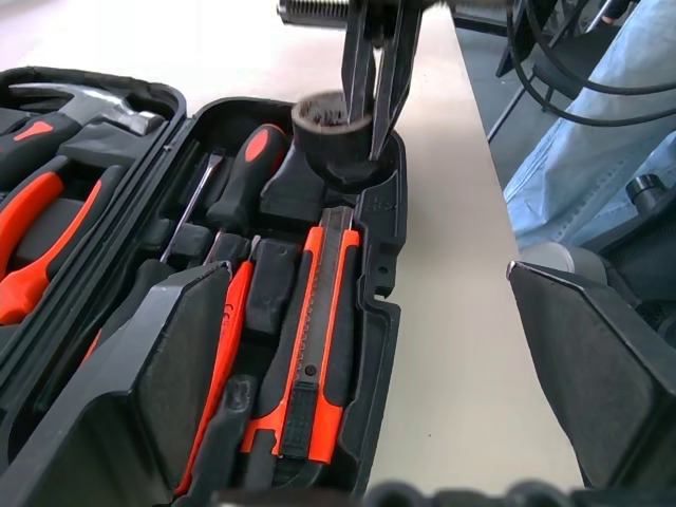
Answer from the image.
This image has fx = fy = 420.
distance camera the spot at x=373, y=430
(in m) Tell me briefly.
About 0.162m.
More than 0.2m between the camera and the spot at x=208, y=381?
no
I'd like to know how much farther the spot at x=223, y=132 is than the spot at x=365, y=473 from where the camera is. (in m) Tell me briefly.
Approximately 0.120m.
